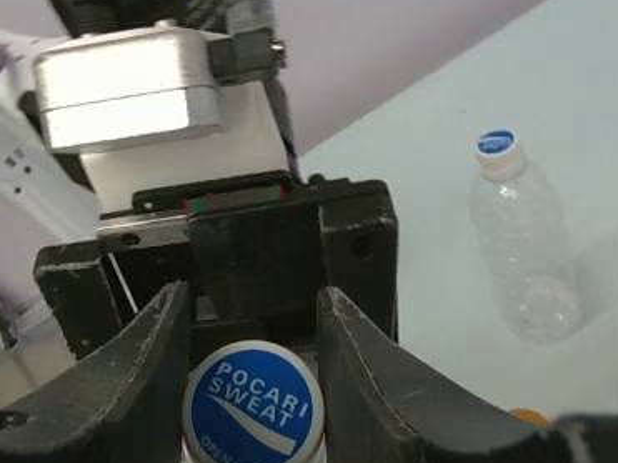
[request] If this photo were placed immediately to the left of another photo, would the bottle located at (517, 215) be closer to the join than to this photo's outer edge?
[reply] yes
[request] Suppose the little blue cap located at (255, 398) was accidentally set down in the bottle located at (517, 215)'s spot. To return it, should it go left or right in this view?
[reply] left
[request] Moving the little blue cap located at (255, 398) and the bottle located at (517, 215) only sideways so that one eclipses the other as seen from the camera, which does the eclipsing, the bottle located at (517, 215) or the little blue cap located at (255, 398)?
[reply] the little blue cap
